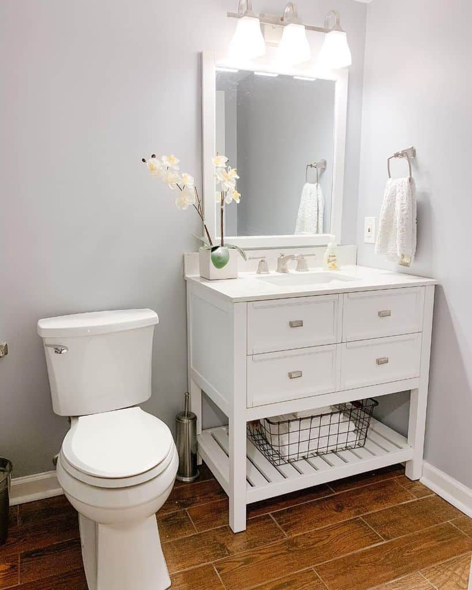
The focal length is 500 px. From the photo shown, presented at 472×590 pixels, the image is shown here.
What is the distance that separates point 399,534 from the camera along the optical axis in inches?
72.6

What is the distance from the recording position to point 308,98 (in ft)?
7.59

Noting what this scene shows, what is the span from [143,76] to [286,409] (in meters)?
1.43

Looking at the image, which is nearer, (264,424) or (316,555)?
(316,555)

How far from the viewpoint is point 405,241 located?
2.11 meters

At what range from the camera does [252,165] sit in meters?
2.24

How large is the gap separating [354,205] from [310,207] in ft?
0.87

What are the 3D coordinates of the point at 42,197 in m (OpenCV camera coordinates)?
(-0.75, -0.38, 1.93)

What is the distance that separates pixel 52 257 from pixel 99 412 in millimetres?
639

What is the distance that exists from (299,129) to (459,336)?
1159 mm

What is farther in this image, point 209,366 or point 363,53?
point 363,53

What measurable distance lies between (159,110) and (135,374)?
1083mm

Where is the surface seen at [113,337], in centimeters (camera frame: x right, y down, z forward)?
(-46, 16, 188)

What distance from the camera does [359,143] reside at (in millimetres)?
2477

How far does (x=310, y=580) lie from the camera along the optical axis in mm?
1626

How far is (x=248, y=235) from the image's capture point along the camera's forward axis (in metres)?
2.29

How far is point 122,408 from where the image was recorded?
1.95 meters

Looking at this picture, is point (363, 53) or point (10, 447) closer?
point (10, 447)

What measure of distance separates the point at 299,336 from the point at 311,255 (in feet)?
2.27

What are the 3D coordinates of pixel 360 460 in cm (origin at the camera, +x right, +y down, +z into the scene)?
(52, 70, 210)

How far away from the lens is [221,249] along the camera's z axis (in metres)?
2.04
